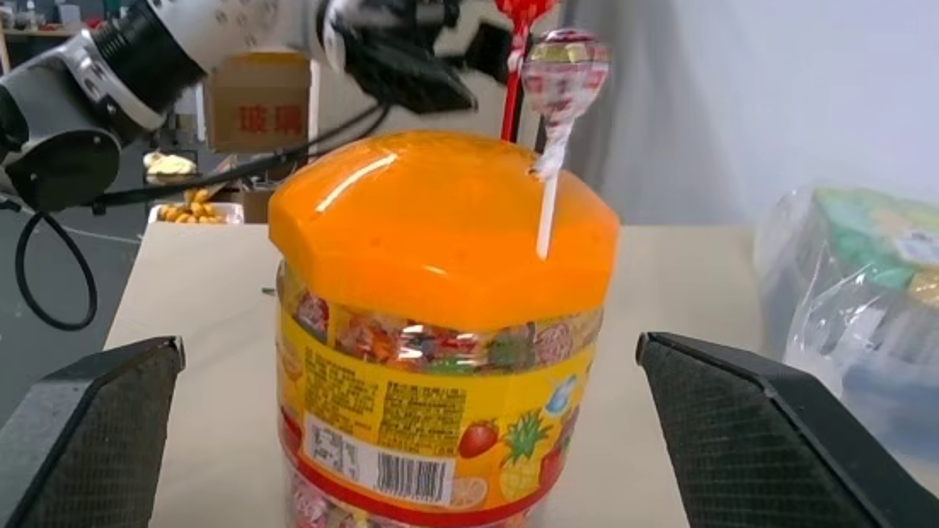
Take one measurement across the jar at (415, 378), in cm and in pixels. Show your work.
Real size ~ 11.7 cm
Edges: (278, 378), (588, 378)
Size in pixels = 588 - 278 = 310 px
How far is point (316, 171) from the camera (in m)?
0.26
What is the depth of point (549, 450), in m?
0.26
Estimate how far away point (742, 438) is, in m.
0.07
